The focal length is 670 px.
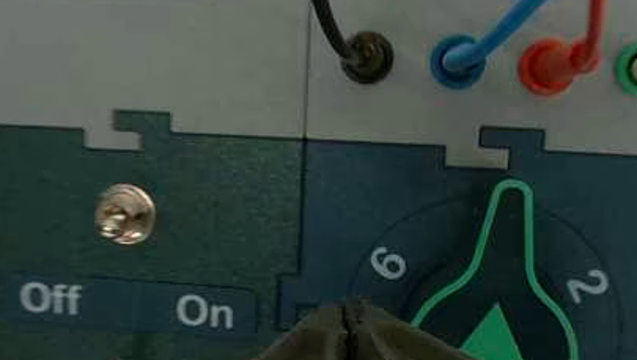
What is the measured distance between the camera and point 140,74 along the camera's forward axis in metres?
0.183

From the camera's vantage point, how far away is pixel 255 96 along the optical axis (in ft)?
0.592

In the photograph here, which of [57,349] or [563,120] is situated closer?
[563,120]

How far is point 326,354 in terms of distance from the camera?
0.104 m

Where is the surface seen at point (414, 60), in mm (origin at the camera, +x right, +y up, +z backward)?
(25, 31, -175)

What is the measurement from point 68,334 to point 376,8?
0.417 ft

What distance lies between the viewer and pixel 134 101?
0.184 metres

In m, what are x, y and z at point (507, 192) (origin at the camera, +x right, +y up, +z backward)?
(0.049, -0.003, -0.176)

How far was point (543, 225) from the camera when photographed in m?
0.176

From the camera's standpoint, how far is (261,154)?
0.597 ft

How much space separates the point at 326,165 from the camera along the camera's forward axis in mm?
180

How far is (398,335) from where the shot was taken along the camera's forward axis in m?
0.114

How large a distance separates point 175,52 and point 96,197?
4.6 cm

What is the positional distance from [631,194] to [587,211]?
1.2cm

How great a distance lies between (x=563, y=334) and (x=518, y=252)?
0.024 metres

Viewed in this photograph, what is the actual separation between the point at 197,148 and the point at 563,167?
97 mm

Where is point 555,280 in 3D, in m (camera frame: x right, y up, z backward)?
(0.063, -0.027, -0.177)

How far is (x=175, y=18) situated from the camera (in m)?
0.181
